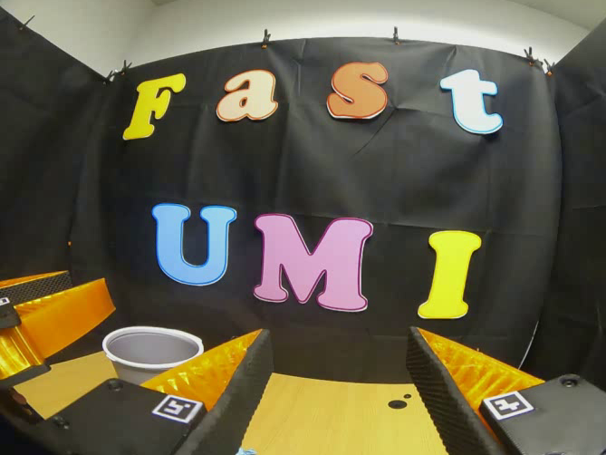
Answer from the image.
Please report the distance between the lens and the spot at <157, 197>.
38.0 inches
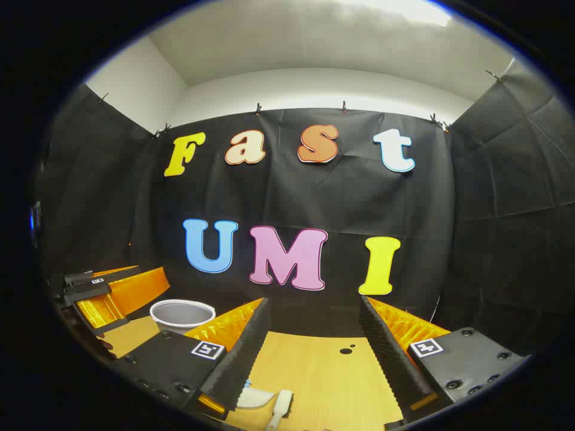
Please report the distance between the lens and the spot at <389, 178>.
30.4 inches
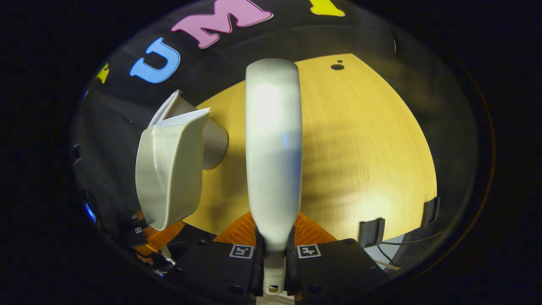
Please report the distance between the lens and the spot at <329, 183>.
10.9 inches
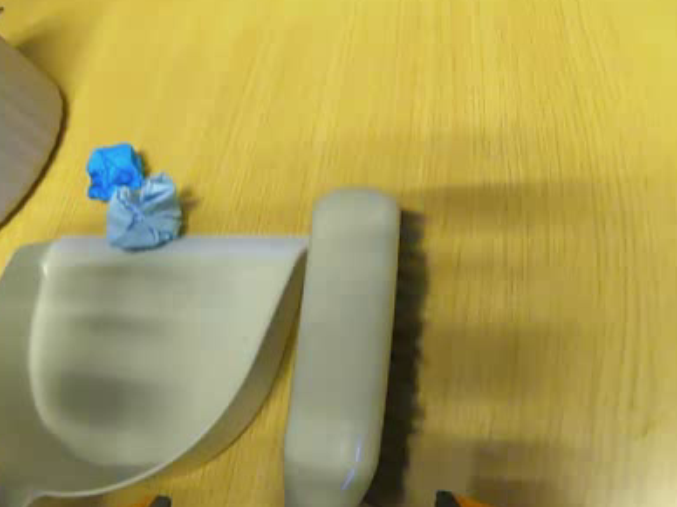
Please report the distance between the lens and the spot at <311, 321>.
7.8 inches
